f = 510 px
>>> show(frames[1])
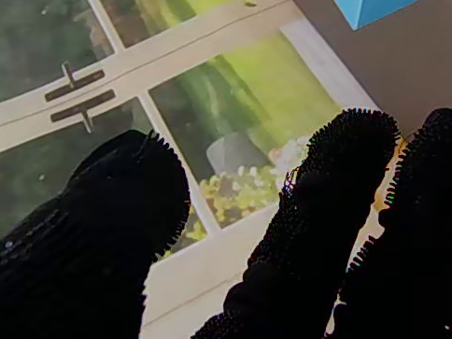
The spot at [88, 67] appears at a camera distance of 59.8cm.
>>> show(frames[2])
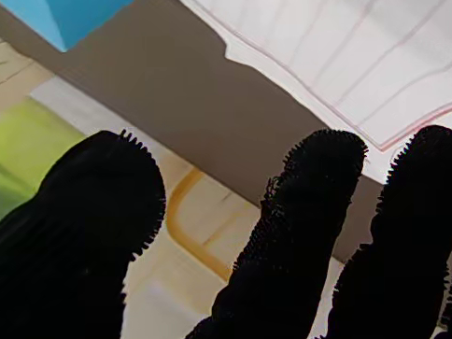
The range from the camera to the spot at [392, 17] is 17.1cm.
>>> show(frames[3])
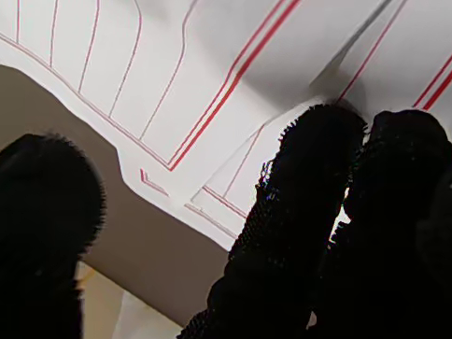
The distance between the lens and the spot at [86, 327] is 38.1cm.
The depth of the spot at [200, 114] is 17.9cm.
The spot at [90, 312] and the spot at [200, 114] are 25.2cm apart.
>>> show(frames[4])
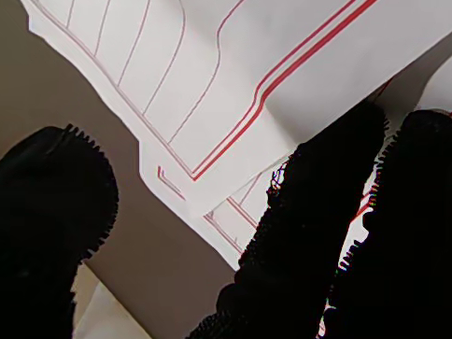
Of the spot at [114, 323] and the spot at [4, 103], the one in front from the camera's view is the spot at [4, 103].
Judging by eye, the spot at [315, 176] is 10.7cm from the camera.
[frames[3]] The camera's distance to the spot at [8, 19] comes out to 20.2cm.
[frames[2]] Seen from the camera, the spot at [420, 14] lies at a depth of 16.0cm.
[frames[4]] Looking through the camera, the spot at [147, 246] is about 28.9cm away.
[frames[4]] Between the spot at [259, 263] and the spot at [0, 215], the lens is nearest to the spot at [0, 215].
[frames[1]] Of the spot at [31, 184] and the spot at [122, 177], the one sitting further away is the spot at [31, 184].
